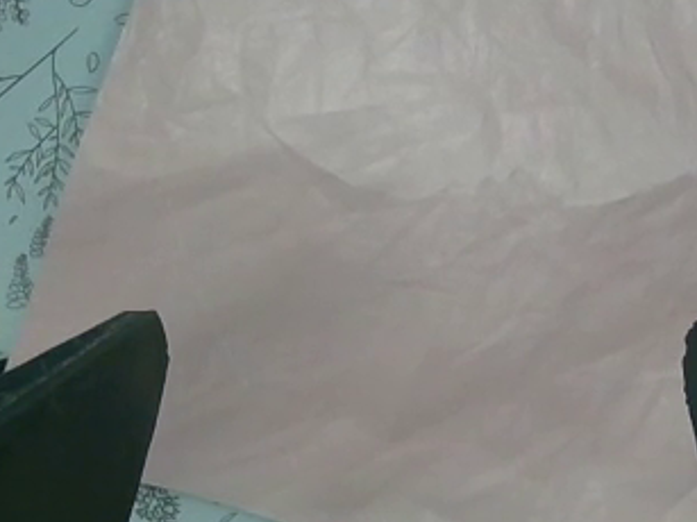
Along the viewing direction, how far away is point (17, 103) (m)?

0.303

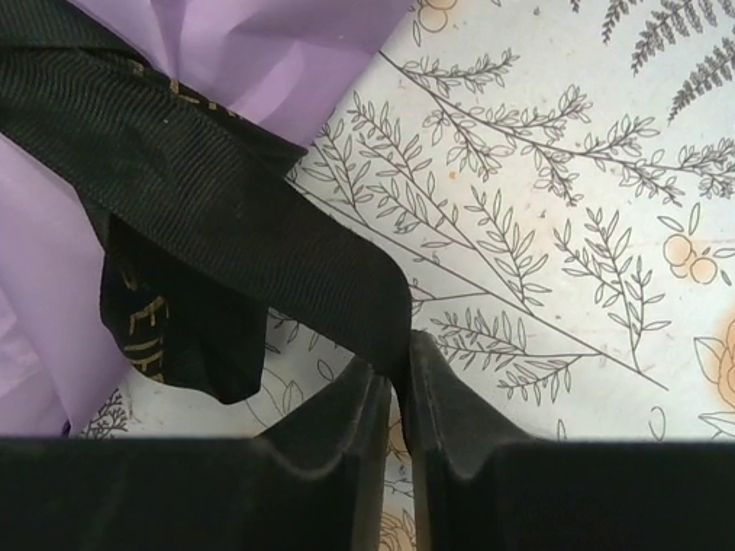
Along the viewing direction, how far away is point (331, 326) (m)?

0.121

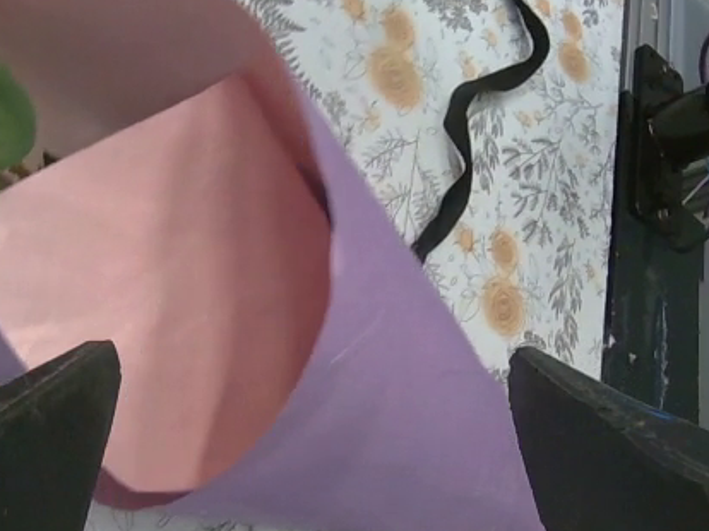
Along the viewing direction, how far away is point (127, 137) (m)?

0.198

